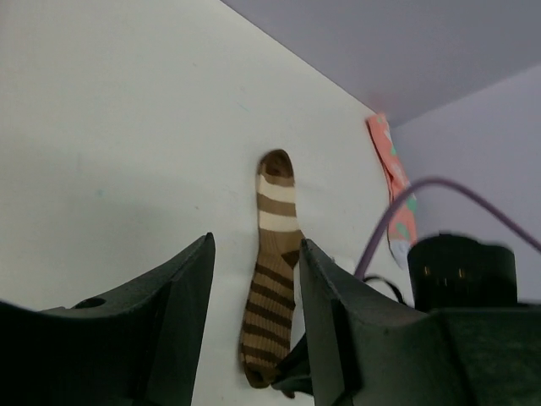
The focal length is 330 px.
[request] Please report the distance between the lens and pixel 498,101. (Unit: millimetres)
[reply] 743 mm.
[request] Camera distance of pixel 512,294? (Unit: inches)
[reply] Its depth is about 8.6 in.
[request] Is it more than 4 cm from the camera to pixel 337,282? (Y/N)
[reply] Y
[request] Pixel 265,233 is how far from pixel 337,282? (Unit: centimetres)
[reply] I'd say 34.6 cm.
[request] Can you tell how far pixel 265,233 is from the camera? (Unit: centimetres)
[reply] 43.7 cm, roughly.
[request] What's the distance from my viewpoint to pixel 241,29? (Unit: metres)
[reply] Close to 0.522 m.
